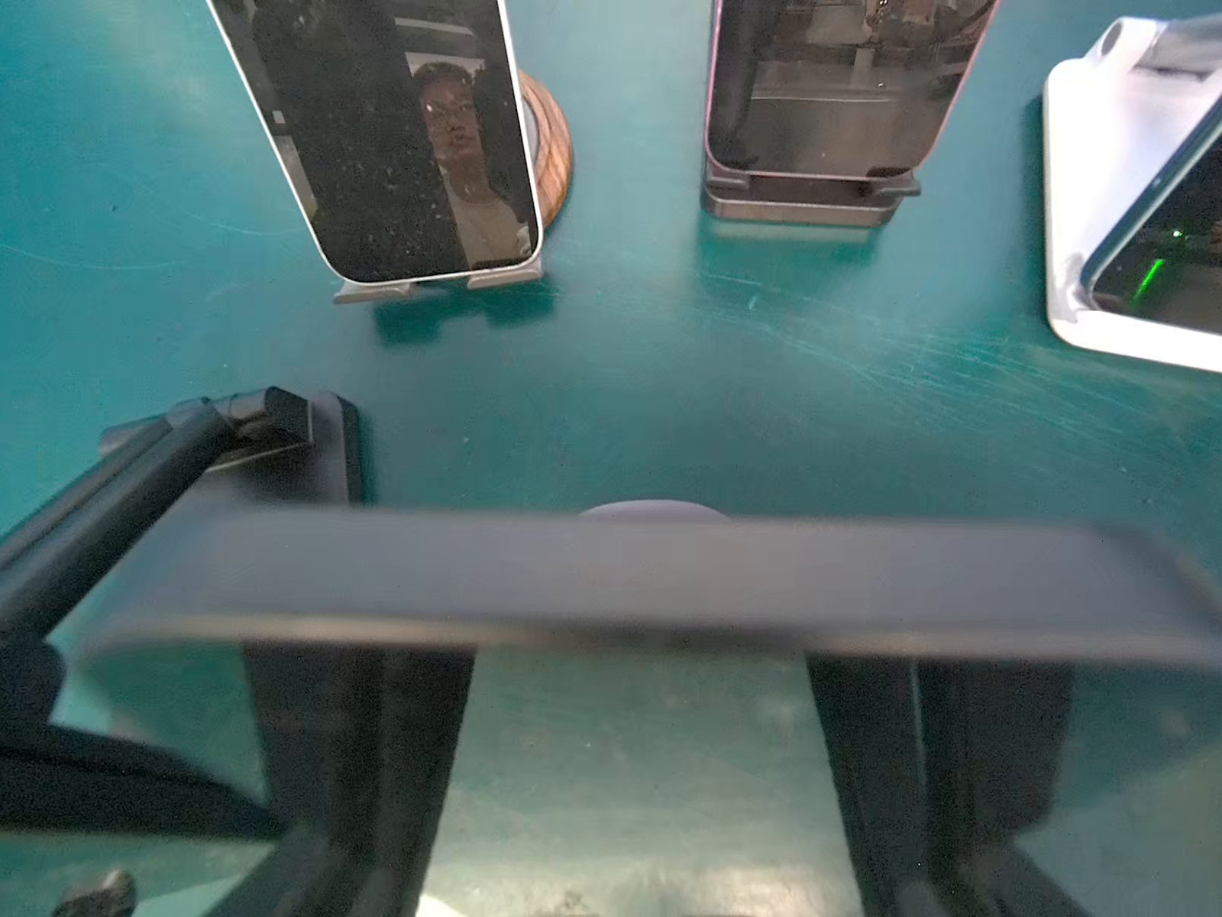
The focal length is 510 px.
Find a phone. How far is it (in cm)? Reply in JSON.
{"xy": [385, 87], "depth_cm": 14.4}
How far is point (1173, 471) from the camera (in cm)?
15.8
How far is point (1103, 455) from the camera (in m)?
0.16
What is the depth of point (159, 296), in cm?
19.5
